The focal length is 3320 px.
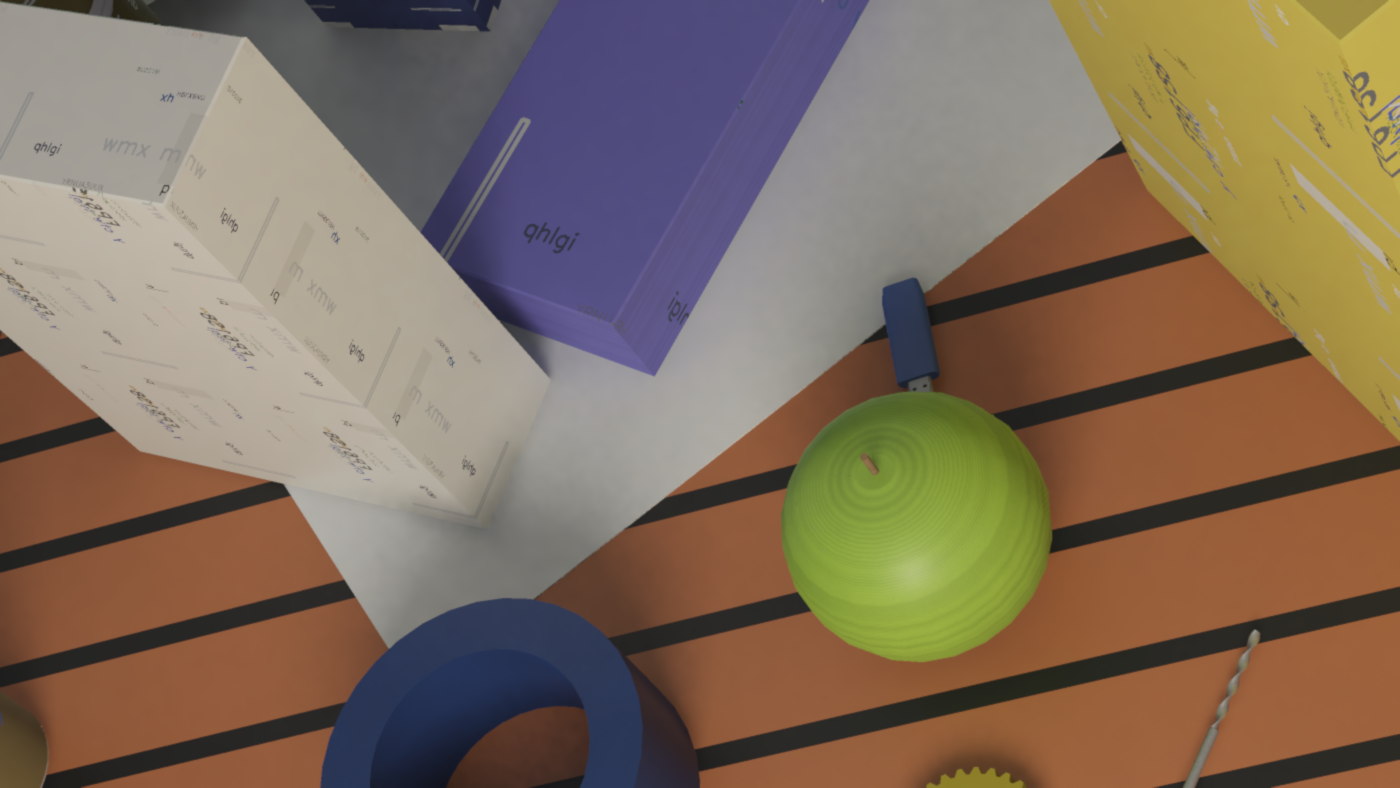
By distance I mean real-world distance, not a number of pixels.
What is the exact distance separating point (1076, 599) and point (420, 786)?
0.223 metres

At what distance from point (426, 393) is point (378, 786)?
13.1 cm

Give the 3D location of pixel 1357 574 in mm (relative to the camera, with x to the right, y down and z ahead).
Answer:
(200, 55, 1011)

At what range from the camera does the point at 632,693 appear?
1.032 meters

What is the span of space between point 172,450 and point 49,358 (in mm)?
68

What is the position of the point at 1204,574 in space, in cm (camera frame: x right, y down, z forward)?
(15.7, 5.6, 103.1)

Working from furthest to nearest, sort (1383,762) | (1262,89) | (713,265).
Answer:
(713,265)
(1383,762)
(1262,89)

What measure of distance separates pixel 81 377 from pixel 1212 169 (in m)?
0.412

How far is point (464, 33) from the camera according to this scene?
1250 millimetres

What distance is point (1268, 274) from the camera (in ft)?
3.338

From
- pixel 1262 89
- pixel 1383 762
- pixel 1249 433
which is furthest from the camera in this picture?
pixel 1249 433

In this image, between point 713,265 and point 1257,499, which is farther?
point 713,265

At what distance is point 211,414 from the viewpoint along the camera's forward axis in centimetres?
113.7

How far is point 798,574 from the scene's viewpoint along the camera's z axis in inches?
40.13

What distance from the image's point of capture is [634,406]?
44.93 inches

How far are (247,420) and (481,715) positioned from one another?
0.131 meters

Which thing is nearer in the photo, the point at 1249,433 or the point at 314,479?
the point at 1249,433

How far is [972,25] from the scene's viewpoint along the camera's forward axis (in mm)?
1162

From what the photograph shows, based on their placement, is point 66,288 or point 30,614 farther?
point 30,614

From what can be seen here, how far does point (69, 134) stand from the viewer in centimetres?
98.8

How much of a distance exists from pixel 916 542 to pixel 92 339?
29.8 cm

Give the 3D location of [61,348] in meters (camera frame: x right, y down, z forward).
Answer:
(-0.218, -0.015, 1.131)

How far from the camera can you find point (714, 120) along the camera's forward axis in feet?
3.730
